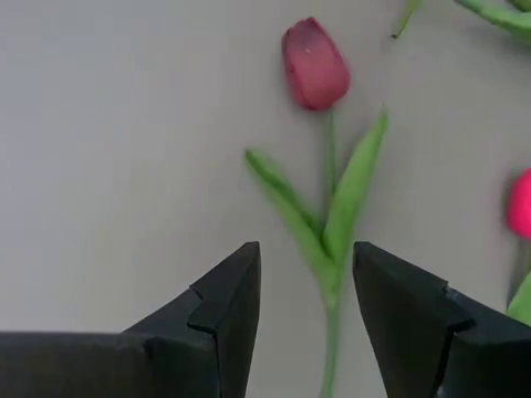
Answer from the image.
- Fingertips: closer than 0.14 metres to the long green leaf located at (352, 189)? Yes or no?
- yes
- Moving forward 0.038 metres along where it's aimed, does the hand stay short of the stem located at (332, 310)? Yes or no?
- yes
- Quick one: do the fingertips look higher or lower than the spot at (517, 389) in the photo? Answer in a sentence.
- The fingertips are higher in the photo.
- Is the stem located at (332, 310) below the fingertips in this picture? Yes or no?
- Yes.
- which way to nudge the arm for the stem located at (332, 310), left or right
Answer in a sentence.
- The answer is right.
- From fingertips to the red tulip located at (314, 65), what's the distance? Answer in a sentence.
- It's 0.116 metres.
